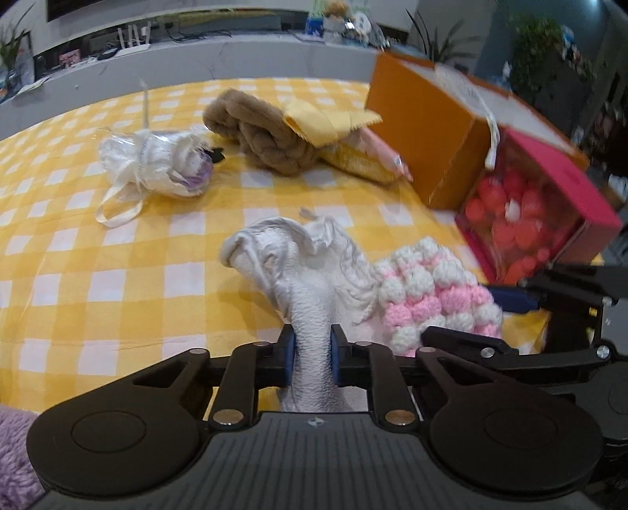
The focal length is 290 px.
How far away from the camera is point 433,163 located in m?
0.26

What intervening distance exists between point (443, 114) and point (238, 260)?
22.4cm

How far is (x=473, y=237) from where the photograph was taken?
25.5 cm

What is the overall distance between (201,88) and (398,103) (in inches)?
12.89

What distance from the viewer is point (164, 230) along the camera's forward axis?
209 millimetres

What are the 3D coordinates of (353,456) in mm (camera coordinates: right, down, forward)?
(7, 38, 47)

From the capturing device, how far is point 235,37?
1.24 meters

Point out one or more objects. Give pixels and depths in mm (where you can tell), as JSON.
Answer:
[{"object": "yellow checked tablecloth", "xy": [118, 235], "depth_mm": 197}, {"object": "bunched white cloth", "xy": [310, 275]}, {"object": "purple flower", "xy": [165, 165], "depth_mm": 188}, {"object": "yellow cloth", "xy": [330, 122], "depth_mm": 230}, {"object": "brown braided plush", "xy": [255, 133], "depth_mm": 237}, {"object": "orange box", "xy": [424, 130], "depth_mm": 263}]

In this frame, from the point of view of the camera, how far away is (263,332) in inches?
6.81

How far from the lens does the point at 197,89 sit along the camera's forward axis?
15.63 inches

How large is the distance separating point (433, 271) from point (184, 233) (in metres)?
0.18

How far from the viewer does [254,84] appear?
431 millimetres

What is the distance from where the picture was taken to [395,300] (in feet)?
0.55

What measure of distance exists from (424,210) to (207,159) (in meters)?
0.21

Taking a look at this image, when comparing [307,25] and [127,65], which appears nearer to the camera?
[127,65]

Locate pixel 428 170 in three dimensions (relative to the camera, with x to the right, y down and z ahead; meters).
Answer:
(0.113, -0.091, 0.269)

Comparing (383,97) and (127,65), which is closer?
(383,97)

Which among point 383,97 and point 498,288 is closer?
point 498,288
